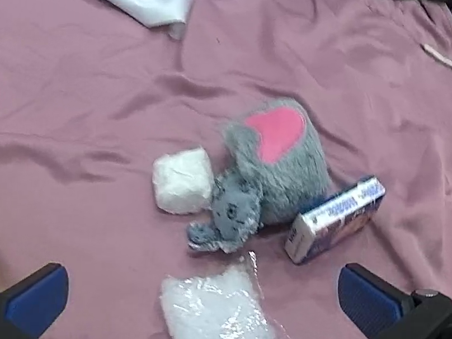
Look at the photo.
<question>Next: overall length of the cardboard box at pixel (344,214). Use centimetres. Number only.</question>
<answer>8.5</answer>
<question>closer one? the pink bedsheet at pixel (42,98) / the small blue-grey knitted toy at pixel (276,179)</question>
<answer>small blue-grey knitted toy</answer>
